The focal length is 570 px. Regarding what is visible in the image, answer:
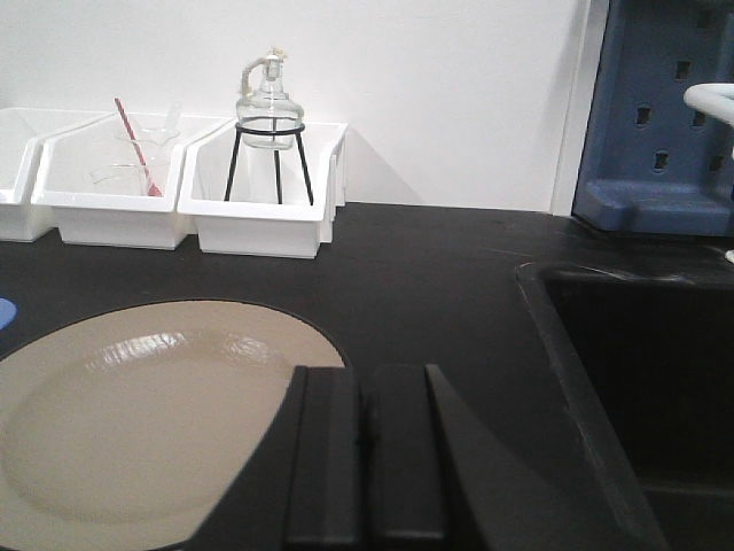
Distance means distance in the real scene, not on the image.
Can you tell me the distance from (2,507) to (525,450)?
287 mm

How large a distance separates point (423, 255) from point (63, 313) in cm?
36.3

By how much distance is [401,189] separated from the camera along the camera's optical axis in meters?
0.80

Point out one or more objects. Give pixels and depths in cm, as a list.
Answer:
- disk (127, 426): 34.3 cm
- black counter (436, 264): 62.0 cm

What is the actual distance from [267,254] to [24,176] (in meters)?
0.27

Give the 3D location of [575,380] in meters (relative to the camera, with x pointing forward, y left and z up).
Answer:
(0.426, -0.156, -0.092)

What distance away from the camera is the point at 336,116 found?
2.534 feet

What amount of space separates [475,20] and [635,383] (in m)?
0.47

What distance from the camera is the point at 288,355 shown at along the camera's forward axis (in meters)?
0.39

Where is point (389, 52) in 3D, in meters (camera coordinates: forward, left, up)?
(0.735, -0.030, 0.265)

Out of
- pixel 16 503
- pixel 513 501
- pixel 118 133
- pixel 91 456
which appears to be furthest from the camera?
pixel 118 133

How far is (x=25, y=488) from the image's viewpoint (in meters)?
0.30

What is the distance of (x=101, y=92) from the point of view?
2.558 ft

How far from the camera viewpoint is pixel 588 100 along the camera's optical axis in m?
0.72

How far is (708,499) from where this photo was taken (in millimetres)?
659

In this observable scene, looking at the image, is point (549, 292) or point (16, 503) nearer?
point (16, 503)

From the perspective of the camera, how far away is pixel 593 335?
60.8 cm

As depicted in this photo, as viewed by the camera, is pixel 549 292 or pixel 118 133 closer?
pixel 549 292
